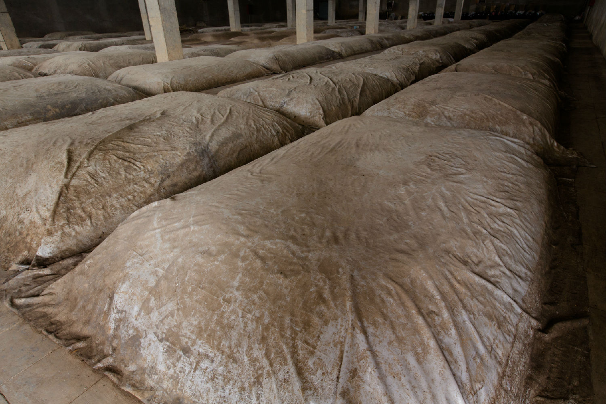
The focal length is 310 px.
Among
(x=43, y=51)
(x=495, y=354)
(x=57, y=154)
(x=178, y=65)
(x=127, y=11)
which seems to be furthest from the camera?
(x=127, y=11)

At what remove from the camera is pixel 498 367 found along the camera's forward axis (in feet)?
2.72

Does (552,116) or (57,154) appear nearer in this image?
(57,154)

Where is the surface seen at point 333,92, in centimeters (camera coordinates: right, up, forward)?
(24, 87, 251)

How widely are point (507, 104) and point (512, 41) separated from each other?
13.7ft

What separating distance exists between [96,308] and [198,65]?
2.90 meters

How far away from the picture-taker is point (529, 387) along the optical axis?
0.89m

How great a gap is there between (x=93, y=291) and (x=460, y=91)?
2.36 m

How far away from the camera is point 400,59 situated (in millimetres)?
3447

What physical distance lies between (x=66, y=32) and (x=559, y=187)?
13.3 m

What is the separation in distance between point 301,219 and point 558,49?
18.1ft

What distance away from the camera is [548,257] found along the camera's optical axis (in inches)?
49.7

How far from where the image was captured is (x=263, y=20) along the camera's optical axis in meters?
19.6

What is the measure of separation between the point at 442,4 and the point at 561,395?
43.8ft

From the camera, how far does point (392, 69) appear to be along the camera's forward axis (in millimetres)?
3162

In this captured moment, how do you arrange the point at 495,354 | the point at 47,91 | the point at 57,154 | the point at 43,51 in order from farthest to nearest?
the point at 43,51
the point at 47,91
the point at 57,154
the point at 495,354

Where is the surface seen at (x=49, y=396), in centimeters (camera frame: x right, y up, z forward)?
(-72, -55, 89)

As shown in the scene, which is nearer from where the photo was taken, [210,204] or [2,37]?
[210,204]

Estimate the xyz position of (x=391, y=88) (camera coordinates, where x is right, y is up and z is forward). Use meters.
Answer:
(0.86, 1.10, 3.05)

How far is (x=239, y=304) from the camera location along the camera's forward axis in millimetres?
834

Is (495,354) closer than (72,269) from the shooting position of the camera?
Yes

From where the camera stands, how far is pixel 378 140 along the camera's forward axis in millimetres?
1571

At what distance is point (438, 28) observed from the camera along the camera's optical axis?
8.74 meters
